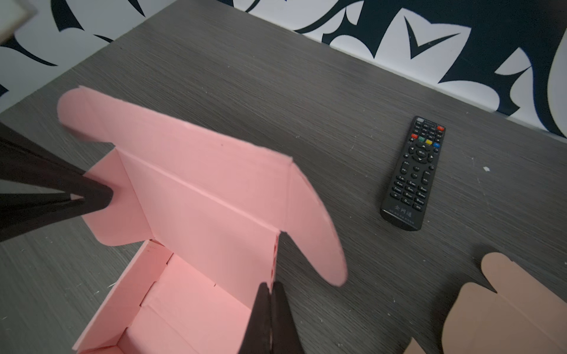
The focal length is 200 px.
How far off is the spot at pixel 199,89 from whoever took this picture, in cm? Its depth is about 36.4 centimeters.
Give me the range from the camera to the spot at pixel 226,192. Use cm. Maybe 10.0 centimeters.
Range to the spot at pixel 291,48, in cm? The camera is 40.9 centimeters from the spot at pixel 291,48.
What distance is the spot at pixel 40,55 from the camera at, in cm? About 41.4 centimeters from the camera.
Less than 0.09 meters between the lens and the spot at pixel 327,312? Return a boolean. false
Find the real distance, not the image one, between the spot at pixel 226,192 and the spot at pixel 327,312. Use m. I get 0.187 meters.
